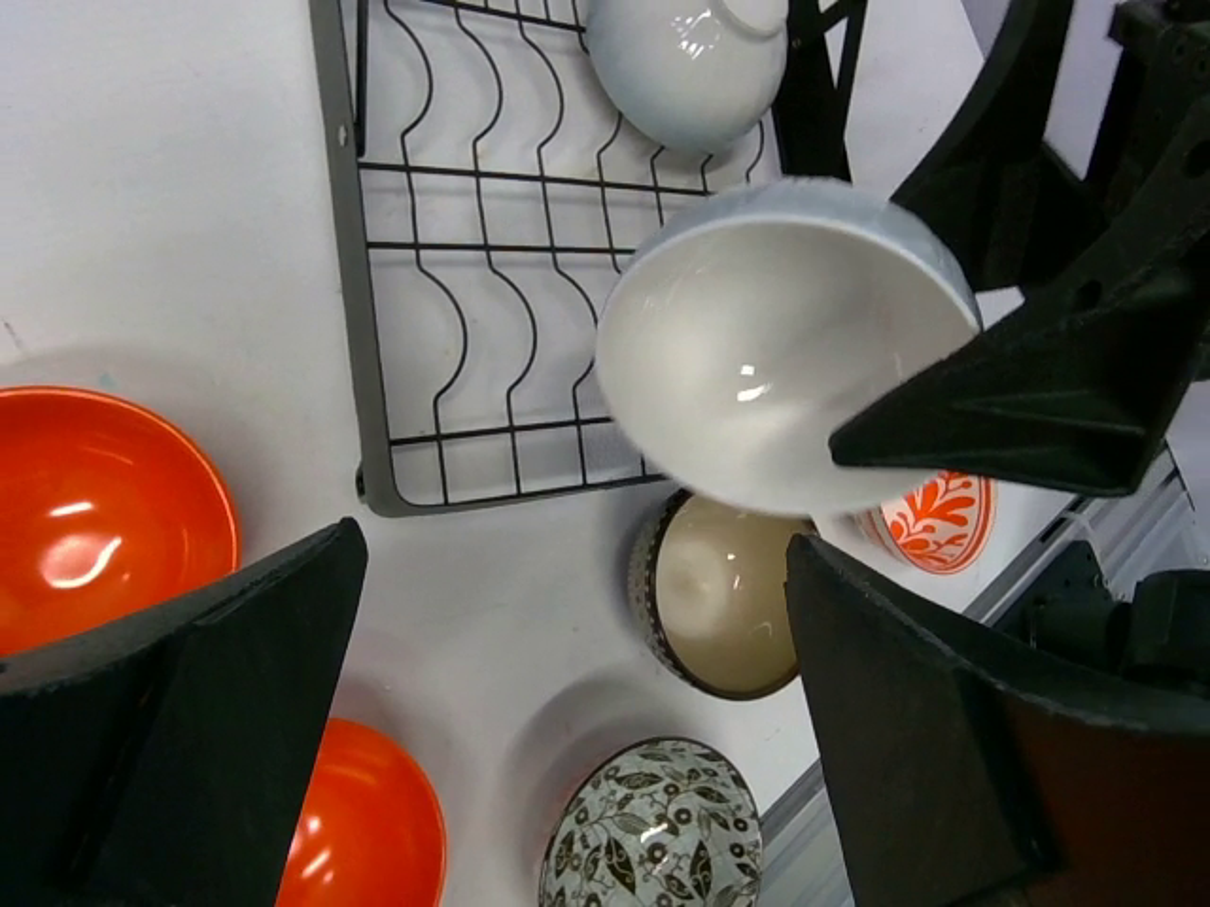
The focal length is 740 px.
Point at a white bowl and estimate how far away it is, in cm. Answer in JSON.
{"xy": [787, 301], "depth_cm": 21.4}
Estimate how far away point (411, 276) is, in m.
0.347
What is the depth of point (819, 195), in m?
0.192
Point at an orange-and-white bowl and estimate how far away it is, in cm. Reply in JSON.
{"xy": [934, 528], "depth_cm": 48.3}
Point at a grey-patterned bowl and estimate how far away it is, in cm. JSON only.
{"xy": [662, 826], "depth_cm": 37.7}
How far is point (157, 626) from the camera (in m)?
0.091
